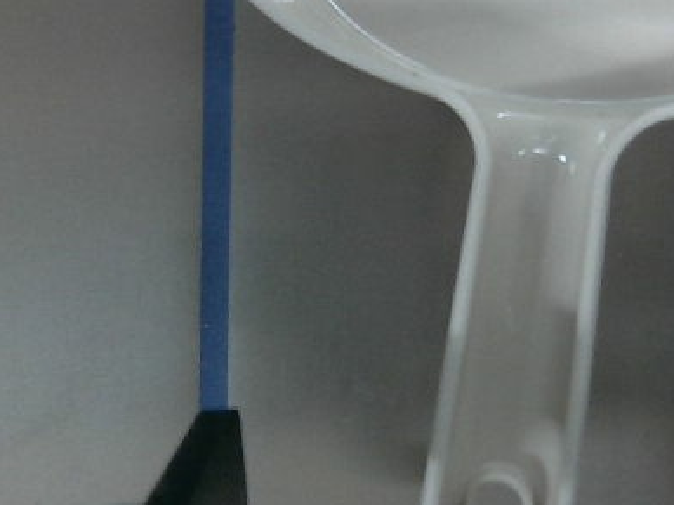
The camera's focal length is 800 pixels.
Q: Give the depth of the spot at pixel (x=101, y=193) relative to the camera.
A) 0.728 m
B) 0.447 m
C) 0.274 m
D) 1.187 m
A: C
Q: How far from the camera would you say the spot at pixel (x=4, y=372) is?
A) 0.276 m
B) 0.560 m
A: A
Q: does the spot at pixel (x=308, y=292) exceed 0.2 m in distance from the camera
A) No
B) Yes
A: B
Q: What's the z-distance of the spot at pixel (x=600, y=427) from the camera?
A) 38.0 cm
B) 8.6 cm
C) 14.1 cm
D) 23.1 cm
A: D
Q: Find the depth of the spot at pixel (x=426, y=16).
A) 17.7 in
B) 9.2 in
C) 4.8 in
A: B
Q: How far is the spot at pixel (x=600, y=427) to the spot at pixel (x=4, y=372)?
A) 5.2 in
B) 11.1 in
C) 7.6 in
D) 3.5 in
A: C
